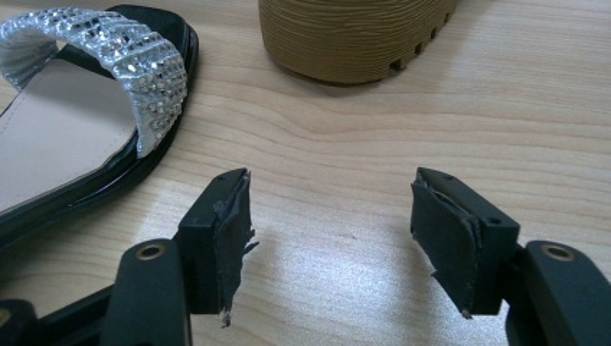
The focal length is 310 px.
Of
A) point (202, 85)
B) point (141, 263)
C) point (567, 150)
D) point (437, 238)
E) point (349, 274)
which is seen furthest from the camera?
point (202, 85)

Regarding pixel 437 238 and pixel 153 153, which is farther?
pixel 153 153

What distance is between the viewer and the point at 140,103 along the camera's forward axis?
115mm

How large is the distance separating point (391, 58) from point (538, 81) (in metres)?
0.074

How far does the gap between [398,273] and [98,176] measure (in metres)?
0.114

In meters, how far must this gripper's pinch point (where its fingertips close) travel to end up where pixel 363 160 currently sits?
0.028

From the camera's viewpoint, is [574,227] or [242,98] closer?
[574,227]

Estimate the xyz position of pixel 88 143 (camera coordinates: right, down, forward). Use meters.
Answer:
(-0.088, -0.012, 0.127)

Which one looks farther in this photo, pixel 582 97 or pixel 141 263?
pixel 582 97

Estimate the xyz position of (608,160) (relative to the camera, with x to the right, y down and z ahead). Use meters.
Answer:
(0.121, -0.005, 0.124)

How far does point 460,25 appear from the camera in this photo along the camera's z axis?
0.180 meters

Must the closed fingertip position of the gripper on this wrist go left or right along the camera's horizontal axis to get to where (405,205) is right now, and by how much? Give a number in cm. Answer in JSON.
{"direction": "right", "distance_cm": 3.0}

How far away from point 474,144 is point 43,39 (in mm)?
199

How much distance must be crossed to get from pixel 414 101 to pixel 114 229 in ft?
0.463

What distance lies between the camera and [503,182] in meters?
0.122

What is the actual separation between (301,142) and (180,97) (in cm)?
5.6

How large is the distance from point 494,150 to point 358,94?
2.57 inches

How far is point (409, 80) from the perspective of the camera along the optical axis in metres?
0.158

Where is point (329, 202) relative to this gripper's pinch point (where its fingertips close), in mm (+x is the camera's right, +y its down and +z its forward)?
(1, 5, 10)

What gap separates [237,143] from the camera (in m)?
0.143

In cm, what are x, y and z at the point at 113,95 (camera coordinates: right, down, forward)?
(-8.7, -3.5, 14.2)

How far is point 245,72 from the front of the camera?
17.0 cm

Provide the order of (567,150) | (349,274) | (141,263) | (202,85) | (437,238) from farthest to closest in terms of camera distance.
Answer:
1. (202,85)
2. (567,150)
3. (349,274)
4. (437,238)
5. (141,263)

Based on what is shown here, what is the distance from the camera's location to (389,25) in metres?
0.132

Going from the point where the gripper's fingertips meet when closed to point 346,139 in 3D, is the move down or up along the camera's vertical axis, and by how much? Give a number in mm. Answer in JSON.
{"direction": "up", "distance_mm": 21}

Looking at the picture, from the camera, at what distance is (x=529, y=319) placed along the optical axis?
0.061 m

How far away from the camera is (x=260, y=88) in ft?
0.532
